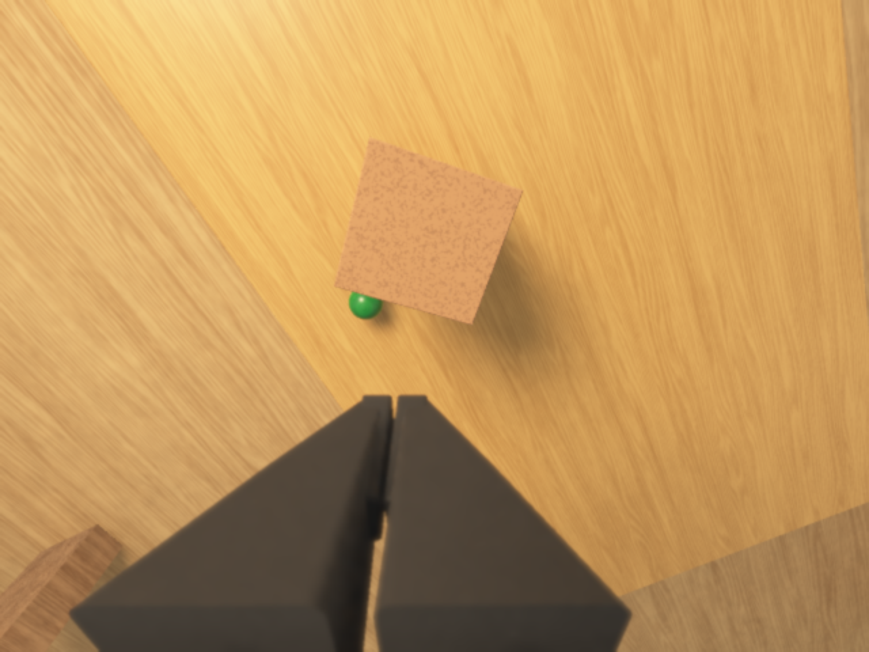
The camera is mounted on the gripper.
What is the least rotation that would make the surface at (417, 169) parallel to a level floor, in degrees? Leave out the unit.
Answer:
0
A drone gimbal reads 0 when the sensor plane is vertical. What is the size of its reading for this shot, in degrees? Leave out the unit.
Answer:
67
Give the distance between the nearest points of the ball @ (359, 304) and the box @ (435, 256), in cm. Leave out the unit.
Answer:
6.2
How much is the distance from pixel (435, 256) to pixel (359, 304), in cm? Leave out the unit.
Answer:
23.3
